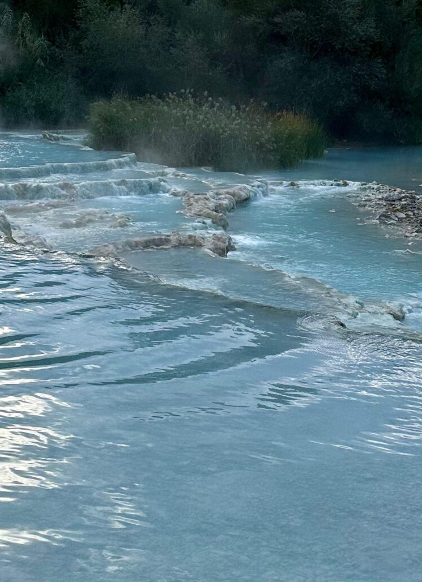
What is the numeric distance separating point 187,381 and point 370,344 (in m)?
1.35

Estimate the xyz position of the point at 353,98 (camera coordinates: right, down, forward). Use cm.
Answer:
(368, -499, 2636)

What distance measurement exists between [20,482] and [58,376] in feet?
4.04

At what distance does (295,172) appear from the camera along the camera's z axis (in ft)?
63.1

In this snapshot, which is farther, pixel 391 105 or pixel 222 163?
pixel 391 105

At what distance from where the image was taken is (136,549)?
3029 mm

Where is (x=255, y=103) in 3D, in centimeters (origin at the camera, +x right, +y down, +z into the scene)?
(102, -425, 2308)

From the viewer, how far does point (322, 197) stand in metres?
15.1

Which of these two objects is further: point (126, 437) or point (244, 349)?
point (244, 349)

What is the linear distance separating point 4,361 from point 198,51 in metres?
23.0

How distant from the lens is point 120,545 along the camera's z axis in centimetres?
304

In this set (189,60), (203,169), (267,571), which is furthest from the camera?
(189,60)

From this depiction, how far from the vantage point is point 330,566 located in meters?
3.02

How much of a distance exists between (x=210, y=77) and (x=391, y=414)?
2266 cm

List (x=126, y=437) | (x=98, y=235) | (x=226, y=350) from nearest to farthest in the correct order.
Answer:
(x=126, y=437)
(x=226, y=350)
(x=98, y=235)

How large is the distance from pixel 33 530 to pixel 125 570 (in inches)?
14.2

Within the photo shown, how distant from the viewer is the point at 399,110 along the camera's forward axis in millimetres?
27452

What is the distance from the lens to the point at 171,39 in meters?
27.9

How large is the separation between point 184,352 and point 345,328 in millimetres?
1194

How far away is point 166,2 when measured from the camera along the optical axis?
3009 centimetres

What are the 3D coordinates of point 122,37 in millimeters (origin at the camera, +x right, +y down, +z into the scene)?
(-2306, -6597, 26230)

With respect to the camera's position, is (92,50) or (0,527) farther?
(92,50)

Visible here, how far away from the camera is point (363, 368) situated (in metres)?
5.18
